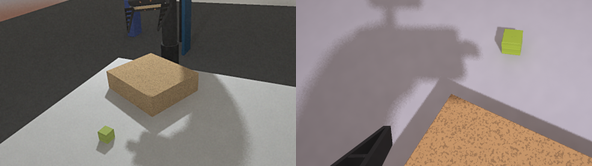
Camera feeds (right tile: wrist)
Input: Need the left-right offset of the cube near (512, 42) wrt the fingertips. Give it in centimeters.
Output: 5 centimeters right to line up with the cube near (512, 42).
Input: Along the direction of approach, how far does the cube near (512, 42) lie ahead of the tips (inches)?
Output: 11 inches.
